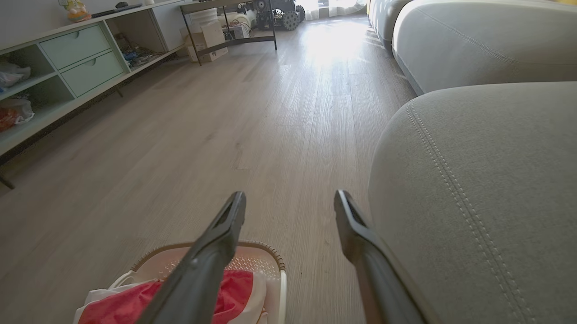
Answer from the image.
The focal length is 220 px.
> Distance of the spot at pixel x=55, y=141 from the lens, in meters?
1.262 m
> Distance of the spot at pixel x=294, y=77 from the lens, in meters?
1.460 m
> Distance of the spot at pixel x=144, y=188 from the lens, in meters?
0.818 m
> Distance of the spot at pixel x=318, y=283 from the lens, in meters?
0.482 m
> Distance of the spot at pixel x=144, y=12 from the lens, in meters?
1.663 m
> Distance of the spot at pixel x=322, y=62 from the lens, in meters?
1.600 m
